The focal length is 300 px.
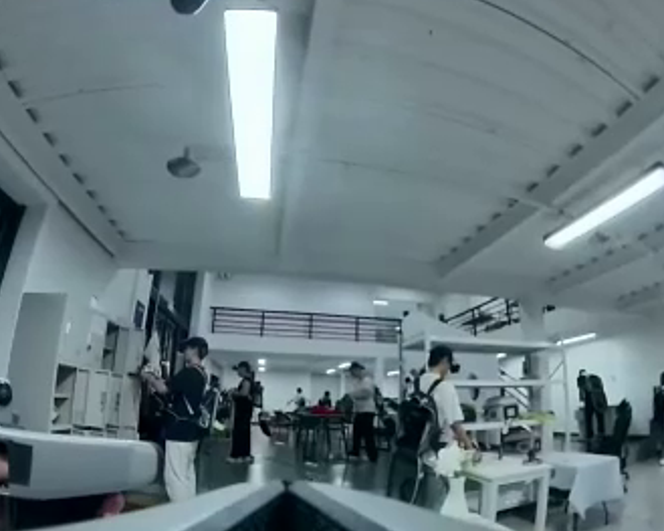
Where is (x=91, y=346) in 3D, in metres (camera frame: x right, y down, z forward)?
(-1.807, 0.543, 1.816)

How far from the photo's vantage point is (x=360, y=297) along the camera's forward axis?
15.557ft

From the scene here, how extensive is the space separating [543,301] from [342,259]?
3.052 meters

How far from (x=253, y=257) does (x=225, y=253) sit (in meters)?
0.314

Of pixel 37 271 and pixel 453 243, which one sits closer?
pixel 37 271

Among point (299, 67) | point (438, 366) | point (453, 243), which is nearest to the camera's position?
point (299, 67)

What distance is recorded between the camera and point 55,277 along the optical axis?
191.9cm

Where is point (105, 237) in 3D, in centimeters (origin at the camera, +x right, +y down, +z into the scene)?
(-226.1, -37.9, 263.3)

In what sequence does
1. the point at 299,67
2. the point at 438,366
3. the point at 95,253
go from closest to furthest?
1. the point at 299,67
2. the point at 438,366
3. the point at 95,253

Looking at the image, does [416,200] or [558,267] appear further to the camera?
[558,267]

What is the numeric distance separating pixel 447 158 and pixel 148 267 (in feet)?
9.995

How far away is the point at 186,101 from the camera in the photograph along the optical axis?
1.678 metres

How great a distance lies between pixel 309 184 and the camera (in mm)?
2513

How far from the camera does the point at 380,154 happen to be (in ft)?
7.343

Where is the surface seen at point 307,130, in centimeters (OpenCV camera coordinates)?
(-12.5, -78.0, 173.4)

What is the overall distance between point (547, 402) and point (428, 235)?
2629 mm

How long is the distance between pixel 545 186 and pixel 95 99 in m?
3.256

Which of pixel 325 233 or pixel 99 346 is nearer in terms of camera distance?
pixel 99 346

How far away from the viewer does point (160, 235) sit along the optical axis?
300.5 centimetres

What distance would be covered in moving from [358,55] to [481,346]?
9.176ft

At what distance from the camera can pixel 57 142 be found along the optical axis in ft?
5.584

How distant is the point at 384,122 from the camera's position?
1.973 metres

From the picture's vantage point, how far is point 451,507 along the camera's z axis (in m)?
0.815
